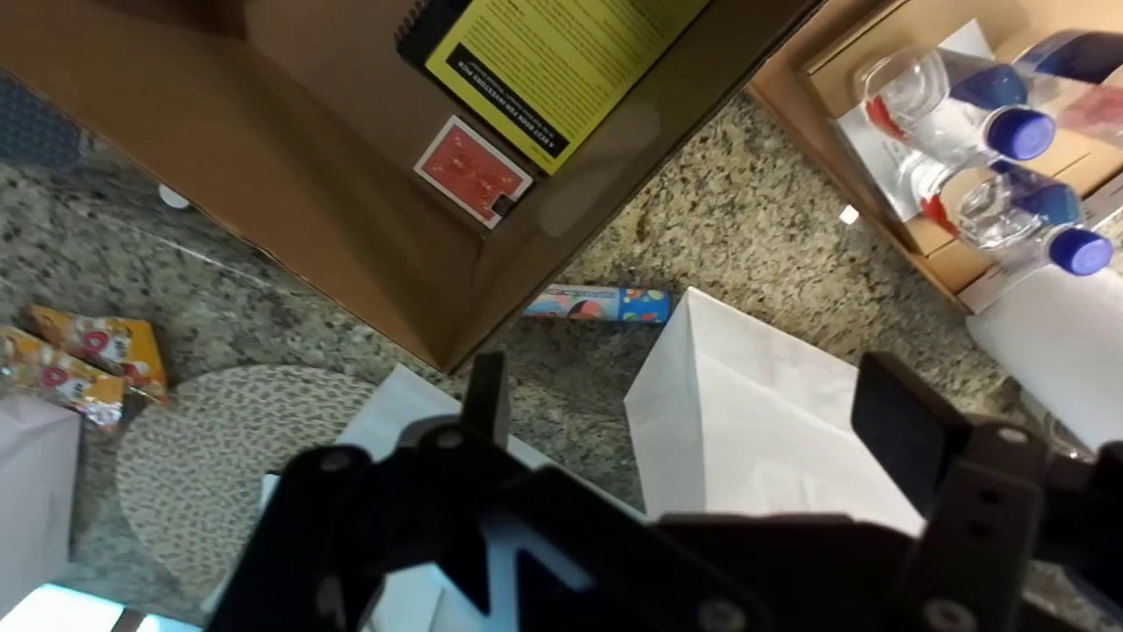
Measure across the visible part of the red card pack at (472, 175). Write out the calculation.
Actual size ~ 6.5 cm
Opposite edges: (452, 201), (493, 148)
Apparent size = sqrt((493 - 452)**2 + (201 - 148)**2) = 67 px
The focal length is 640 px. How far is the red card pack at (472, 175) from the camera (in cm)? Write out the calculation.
Distance from the camera = focal length * actual size / apparent size = 640 * 6.5 / 67 = 62.1 cm
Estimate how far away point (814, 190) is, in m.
0.625
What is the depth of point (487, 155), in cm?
58.6
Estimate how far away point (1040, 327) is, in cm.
59.6
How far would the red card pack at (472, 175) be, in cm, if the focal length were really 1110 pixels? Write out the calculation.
Distance from the camera = focal length * actual size / apparent size = 1110 * 6.5 / 67 = 107.7 cm
